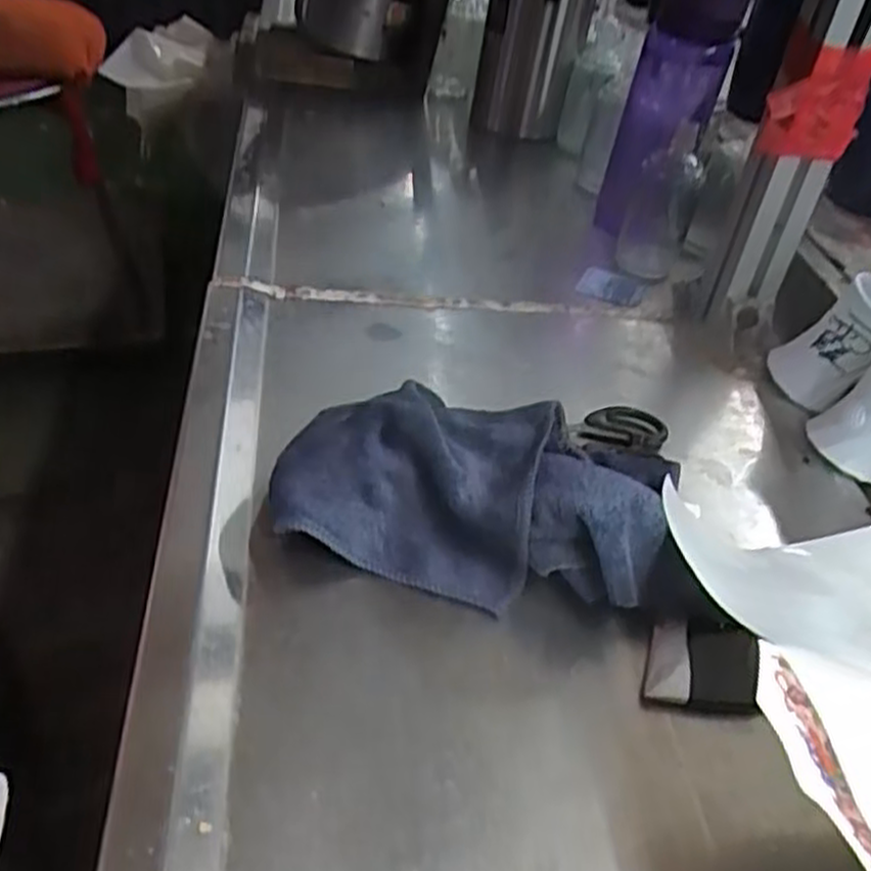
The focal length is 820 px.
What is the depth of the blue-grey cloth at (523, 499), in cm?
44.1
